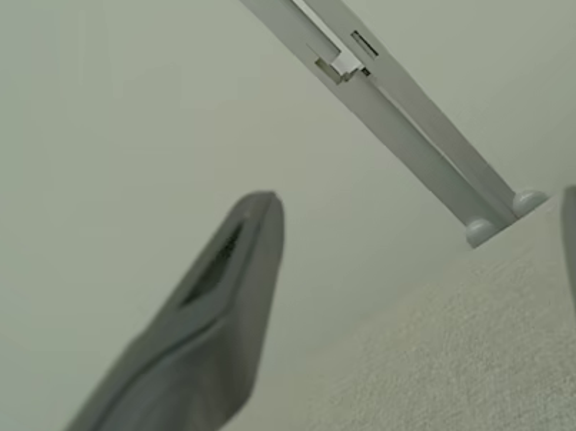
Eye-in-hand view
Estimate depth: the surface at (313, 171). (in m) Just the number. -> 0.829
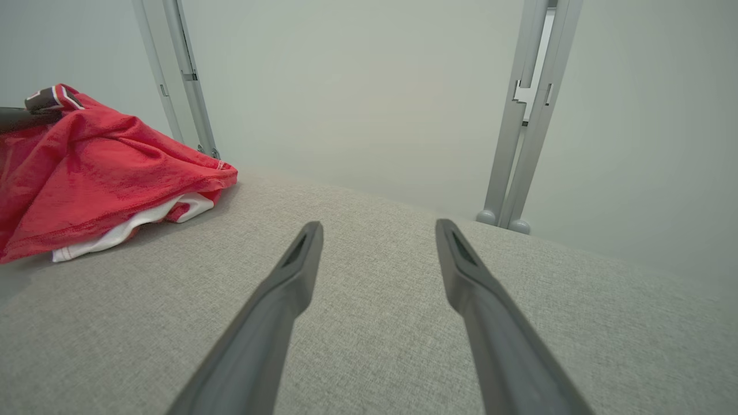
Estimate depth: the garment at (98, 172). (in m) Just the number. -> 0.281
